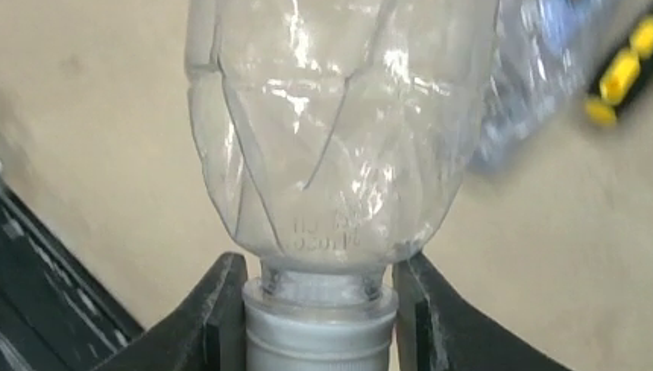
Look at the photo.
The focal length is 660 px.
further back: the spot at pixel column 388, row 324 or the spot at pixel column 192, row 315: the spot at pixel column 388, row 324
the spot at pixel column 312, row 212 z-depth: 120 millimetres
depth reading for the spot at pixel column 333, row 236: 120 millimetres
